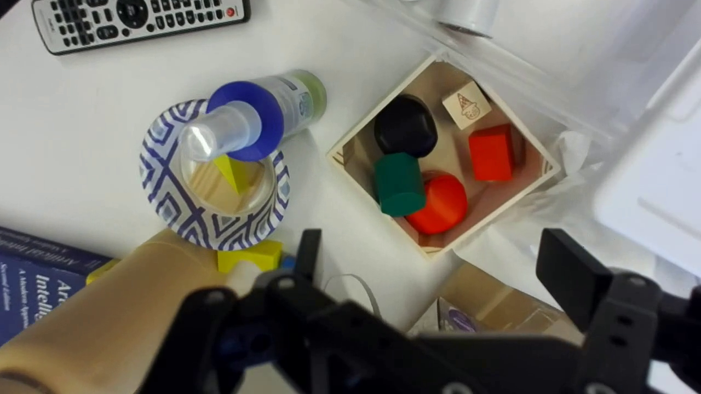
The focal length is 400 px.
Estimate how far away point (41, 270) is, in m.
0.426
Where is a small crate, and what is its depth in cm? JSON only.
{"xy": [452, 149], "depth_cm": 36.9}
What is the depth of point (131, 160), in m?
0.420
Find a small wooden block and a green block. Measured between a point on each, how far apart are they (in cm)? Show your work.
Small wooden block: pixel (467, 105), depth: about 33.7 cm
Green block: pixel (400, 184), depth: about 31.7 cm
Difference across the image: about 8.9 cm
Depth difference = 33.7 - 31.7 = 2.0 cm
Total distance = sqrt(difference across the image^2 + depth difference^2) = sqrt(8.9^2 + 2.0^2) = 9.1 cm
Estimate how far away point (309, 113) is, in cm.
30.7
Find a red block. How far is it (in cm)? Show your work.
Pixel: (490, 153)
Edges: (489, 127), (493, 181)
Span in the image = sqrt((493 - 489)^2 + (181 - 127)^2) = 54 px
True span: about 4.7 cm
Depth = focal length * true span / span in the image = 400 * 4.7 / 54 = 34.8 cm
